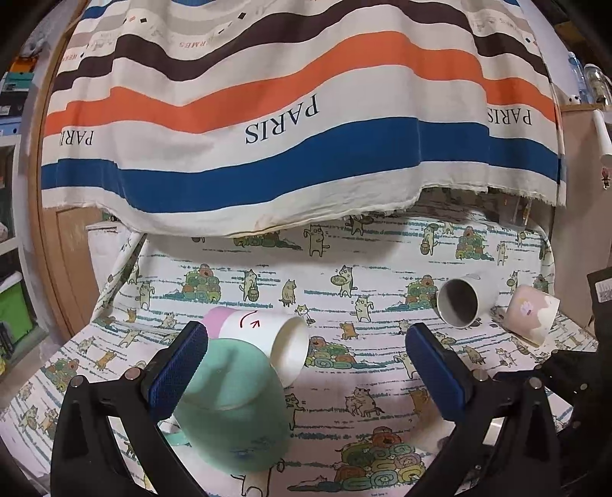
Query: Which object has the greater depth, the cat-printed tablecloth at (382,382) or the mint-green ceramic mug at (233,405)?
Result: The cat-printed tablecloth.
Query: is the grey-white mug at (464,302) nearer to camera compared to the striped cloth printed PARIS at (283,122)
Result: No
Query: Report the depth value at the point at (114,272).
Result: It's roughly 31.5 centimeters from the lens.
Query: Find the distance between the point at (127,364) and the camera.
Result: Roughly 21.3 centimeters from the viewpoint.
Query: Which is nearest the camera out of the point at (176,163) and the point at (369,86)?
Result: The point at (369,86), by the look of it.
